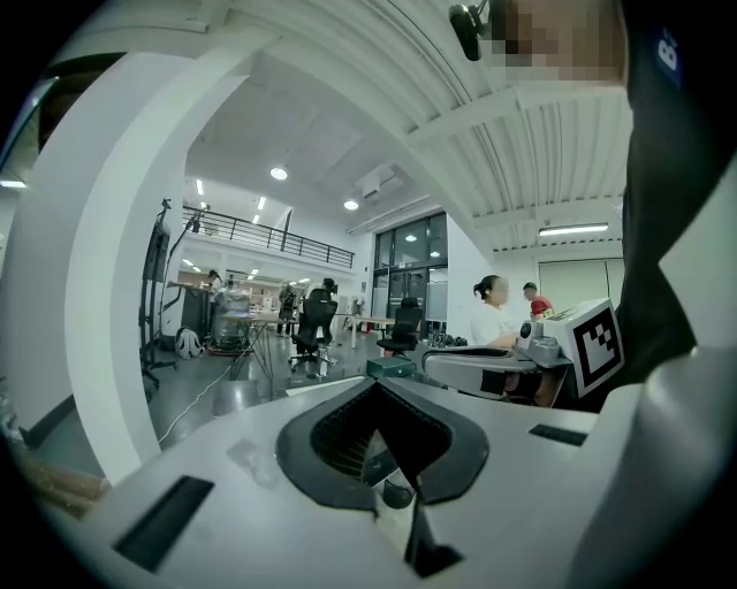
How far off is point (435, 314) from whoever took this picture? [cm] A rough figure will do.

Approximately 525 centimetres.

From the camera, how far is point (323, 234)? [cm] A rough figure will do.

Approximately 733 centimetres.

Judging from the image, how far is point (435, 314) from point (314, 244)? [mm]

Approximately 5509 millimetres.

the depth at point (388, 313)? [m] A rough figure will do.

Approximately 6.71 metres.

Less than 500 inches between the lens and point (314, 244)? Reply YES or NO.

YES.

